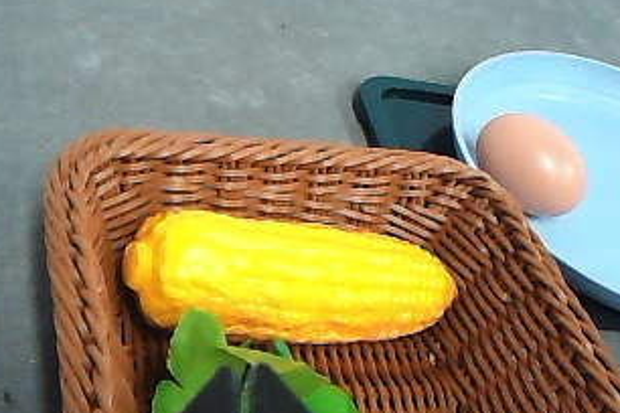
- If a laser dot intended for the yellow corn cob fell on the egg near (529, 156), would the dot be off to the right or left of where it should be?
Options: left | right
- right
- A person facing the same way as the camera: which side of the egg near (529, 156) is the yellow corn cob on for them, left or right?
Options: left | right
- left
